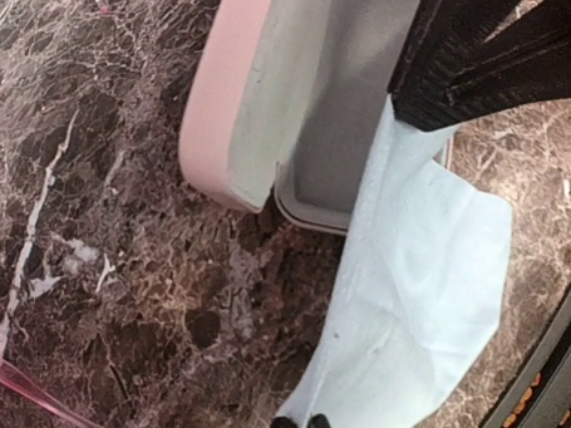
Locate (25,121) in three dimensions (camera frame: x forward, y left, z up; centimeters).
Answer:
(19.3, 13.5, 4.7)

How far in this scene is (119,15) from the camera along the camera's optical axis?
7.76 inches

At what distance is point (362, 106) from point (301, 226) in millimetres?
60

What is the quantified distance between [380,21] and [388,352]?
148 millimetres

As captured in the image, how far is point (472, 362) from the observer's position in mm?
169

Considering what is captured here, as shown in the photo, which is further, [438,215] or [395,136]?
[438,215]

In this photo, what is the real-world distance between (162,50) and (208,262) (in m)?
0.10

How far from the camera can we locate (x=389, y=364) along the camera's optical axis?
0.522 feet

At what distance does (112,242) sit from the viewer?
184 mm

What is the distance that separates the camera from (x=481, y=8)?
0.08m

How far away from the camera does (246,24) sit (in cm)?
10.4

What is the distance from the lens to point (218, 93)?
0.335ft

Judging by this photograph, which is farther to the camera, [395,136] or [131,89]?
[131,89]

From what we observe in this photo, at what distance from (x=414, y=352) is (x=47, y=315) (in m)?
0.17

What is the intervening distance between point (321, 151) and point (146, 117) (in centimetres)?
8.2

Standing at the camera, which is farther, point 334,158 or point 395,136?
point 334,158

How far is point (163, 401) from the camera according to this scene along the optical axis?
17.5 centimetres

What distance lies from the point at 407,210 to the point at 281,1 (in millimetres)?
93

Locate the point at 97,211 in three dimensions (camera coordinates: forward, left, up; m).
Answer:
(0.186, 0.086, 0.001)

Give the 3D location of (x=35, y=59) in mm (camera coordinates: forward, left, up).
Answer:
(197, 136, 83)

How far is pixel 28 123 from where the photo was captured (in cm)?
19.3
